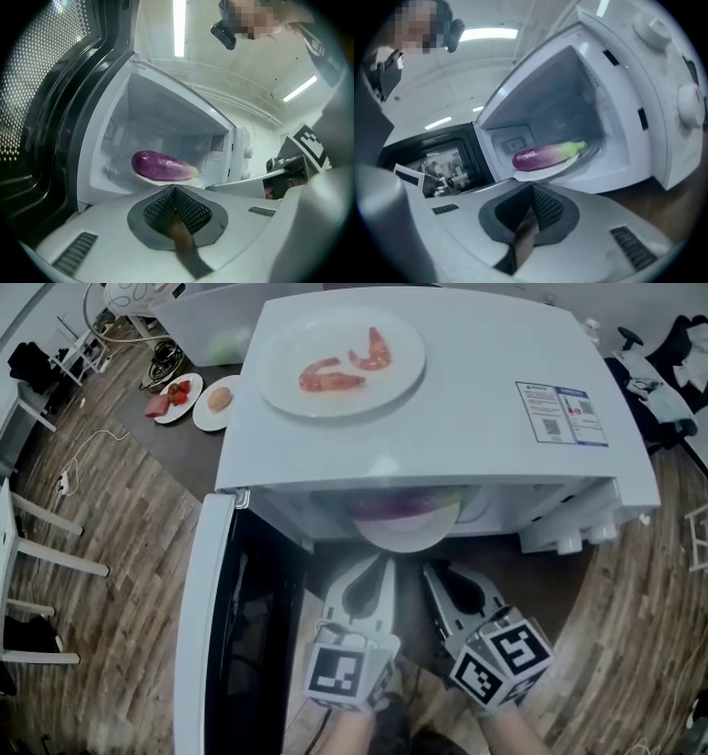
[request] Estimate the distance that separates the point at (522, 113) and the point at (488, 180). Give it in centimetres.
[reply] 23.1
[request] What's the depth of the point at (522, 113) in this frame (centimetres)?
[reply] 27.2
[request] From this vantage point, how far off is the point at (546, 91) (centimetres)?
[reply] 18.3
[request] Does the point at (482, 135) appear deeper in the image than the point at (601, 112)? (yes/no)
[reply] Yes.
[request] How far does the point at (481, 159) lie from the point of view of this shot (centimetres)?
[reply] 20.8
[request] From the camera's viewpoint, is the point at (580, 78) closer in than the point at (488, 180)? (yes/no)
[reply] Yes.
